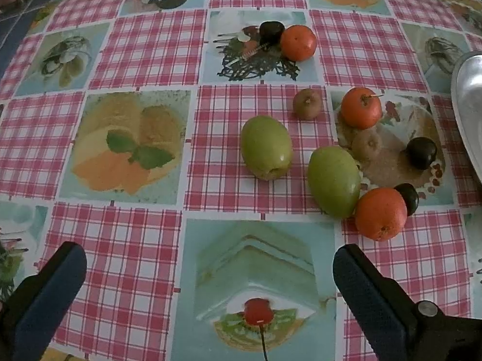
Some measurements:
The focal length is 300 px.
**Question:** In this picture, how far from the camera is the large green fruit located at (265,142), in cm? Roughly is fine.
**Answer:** 21 centimetres

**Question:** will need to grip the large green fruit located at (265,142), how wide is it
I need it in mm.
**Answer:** 37 millimetres

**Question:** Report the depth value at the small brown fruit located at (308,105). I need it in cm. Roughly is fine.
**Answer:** 23 centimetres

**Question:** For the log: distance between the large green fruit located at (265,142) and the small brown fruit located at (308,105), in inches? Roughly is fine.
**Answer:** 2 inches

